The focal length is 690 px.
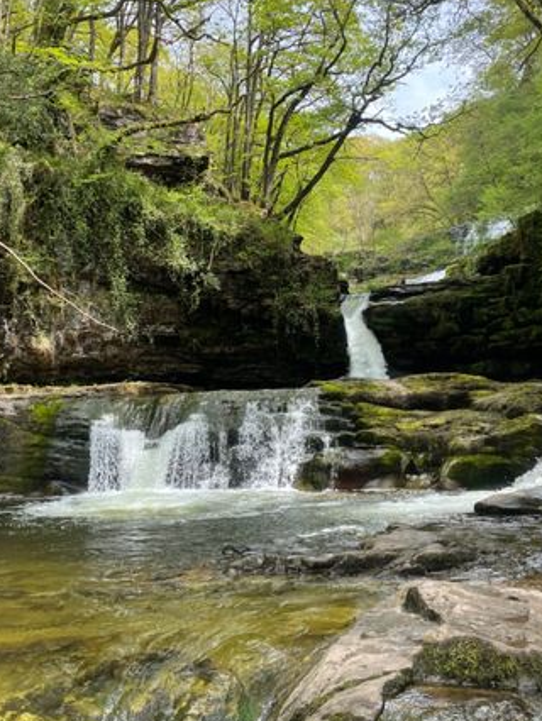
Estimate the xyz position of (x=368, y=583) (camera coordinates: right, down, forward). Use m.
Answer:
(0.69, 1.57, 5.00)

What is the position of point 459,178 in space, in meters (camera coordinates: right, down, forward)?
(7.27, -7.03, 26.58)

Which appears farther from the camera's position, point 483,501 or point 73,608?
point 483,501

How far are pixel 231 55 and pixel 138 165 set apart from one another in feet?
26.7

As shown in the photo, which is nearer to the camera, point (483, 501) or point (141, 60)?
point (483, 501)

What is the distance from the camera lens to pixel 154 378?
15.8 metres

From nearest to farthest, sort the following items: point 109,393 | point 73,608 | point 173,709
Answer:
point 173,709
point 73,608
point 109,393

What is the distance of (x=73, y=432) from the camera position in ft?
37.6

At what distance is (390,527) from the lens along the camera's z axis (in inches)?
273

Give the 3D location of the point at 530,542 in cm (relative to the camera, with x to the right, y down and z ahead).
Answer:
(223, 156, 608)

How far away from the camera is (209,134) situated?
2320 centimetres

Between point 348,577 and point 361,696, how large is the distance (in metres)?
2.51

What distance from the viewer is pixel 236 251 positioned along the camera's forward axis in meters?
16.2

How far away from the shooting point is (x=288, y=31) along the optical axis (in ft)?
62.5

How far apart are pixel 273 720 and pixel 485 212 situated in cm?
2006

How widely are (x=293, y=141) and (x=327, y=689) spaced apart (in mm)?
21094

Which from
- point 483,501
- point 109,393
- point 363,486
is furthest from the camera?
point 109,393

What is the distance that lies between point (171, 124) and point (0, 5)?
4344 mm

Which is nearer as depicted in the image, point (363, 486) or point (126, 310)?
point (363, 486)

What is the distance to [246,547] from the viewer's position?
6.53m

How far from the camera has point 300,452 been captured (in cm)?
1114

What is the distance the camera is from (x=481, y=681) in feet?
9.41

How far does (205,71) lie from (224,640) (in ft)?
79.7
